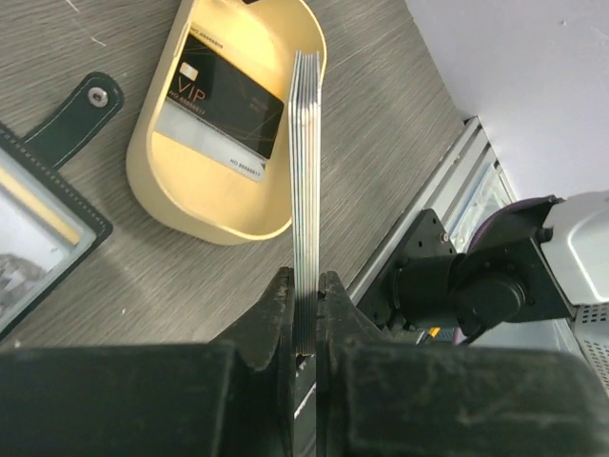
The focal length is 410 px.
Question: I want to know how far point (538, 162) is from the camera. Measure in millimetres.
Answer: about 558 mm

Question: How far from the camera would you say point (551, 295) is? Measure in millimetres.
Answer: about 258 mm

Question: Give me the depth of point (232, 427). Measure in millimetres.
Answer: about 39 mm

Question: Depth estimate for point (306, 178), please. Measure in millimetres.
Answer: about 99 mm

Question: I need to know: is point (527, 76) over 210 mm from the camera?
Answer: yes

